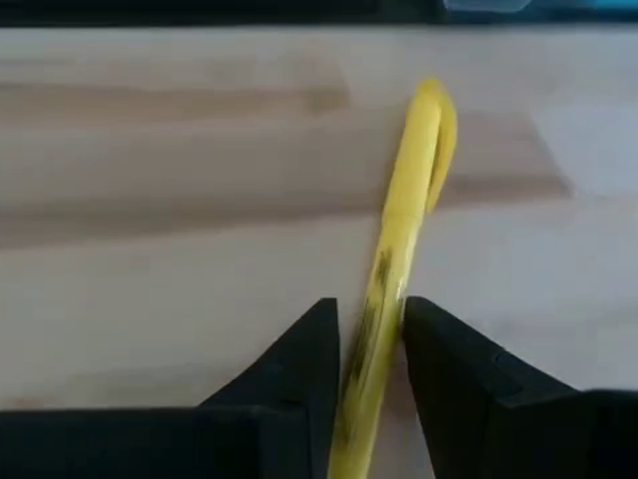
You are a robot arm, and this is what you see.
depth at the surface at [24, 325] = 4.0 inches
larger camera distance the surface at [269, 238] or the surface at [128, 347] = the surface at [269, 238]
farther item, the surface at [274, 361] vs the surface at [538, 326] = the surface at [538, 326]
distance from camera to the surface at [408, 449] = 3.8 inches
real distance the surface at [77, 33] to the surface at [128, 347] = 5.0 inches
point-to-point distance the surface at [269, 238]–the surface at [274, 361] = 2.1 inches
